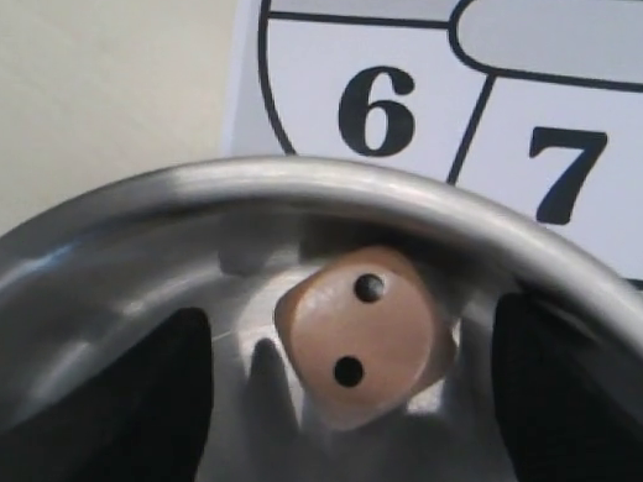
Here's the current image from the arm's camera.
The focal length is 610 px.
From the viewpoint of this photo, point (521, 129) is 14.7 cm away.
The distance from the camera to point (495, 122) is 14.8 cm.
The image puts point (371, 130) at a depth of 15.1 cm.
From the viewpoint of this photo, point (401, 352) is 11.9 cm away.
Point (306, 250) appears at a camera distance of 13.6 cm.
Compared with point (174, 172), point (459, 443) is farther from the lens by 2.8 cm.
